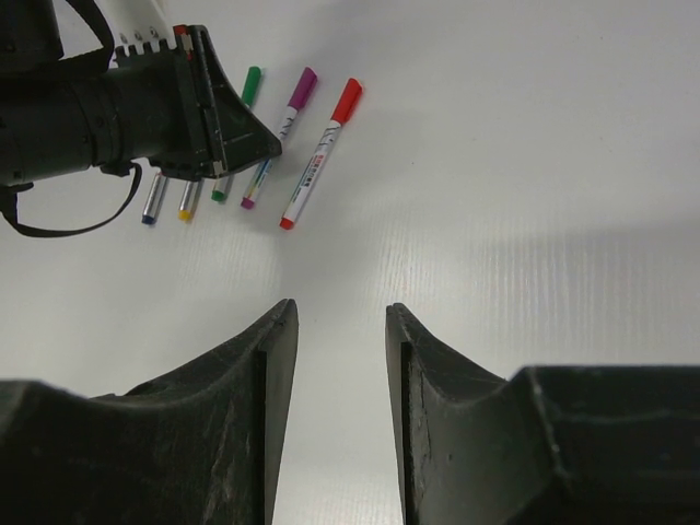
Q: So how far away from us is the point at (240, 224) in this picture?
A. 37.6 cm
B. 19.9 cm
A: A.
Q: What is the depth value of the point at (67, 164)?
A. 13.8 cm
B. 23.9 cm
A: B.
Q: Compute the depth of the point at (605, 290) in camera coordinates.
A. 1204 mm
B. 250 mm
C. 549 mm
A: B.
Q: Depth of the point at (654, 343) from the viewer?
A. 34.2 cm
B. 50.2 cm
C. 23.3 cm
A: C.
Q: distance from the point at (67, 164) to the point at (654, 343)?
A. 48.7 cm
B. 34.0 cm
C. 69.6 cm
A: B.
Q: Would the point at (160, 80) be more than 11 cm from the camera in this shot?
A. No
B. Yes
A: B.
